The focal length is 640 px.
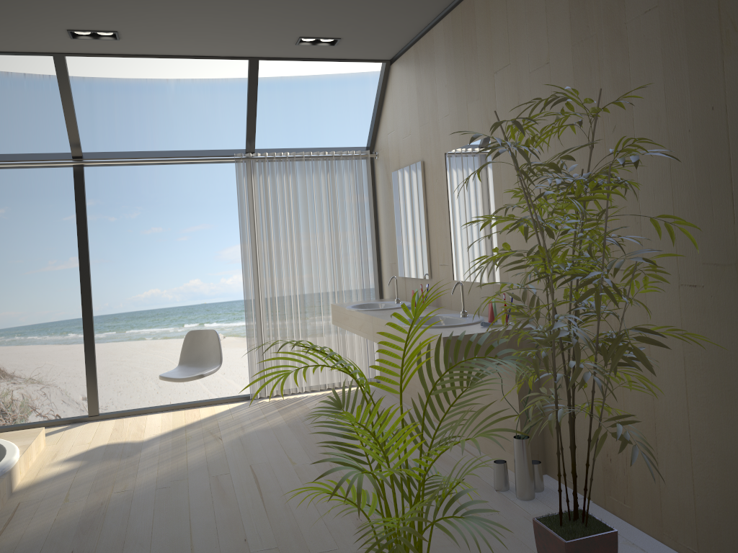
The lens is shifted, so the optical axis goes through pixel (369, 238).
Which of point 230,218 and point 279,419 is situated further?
point 230,218

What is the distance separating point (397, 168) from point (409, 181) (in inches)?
13.8

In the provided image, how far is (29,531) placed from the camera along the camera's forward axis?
120 inches

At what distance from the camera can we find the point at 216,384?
15.3 metres

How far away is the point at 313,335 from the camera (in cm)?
552

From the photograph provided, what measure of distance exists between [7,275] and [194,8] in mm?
12095

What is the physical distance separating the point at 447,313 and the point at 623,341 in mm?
2168

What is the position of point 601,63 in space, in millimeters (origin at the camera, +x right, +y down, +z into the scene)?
(988, -746, 2713)

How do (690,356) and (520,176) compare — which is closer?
(520,176)

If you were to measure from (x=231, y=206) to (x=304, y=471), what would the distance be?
40.6 ft

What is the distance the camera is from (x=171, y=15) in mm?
3937

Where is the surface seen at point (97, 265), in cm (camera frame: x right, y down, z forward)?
(-620, 62, 1458)

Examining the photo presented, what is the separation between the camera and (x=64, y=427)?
16.3 feet

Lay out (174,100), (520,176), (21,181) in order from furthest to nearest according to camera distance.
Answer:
1. (174,100)
2. (21,181)
3. (520,176)

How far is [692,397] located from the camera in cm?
234

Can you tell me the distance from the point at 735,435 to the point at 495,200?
1829 millimetres

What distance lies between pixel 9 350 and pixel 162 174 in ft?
16.5

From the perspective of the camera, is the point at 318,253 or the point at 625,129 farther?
the point at 318,253

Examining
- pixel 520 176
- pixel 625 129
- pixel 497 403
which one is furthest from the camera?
pixel 497 403

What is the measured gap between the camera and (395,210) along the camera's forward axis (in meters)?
5.28

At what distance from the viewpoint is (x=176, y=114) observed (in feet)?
50.0

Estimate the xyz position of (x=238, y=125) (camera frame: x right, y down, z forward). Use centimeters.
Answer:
(-319, -274, 1554)

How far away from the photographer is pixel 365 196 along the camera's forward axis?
573 centimetres
